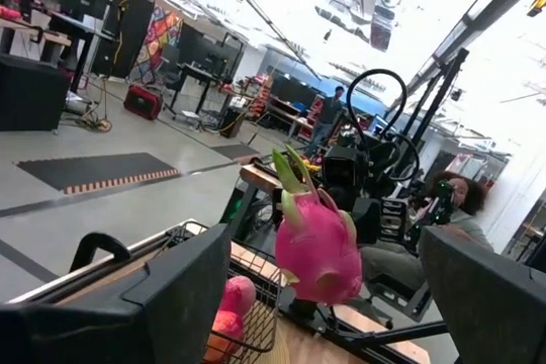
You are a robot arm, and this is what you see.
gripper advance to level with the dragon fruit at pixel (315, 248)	14.5 cm
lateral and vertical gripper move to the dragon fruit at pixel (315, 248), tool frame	0.1 cm right, 8.9 cm down
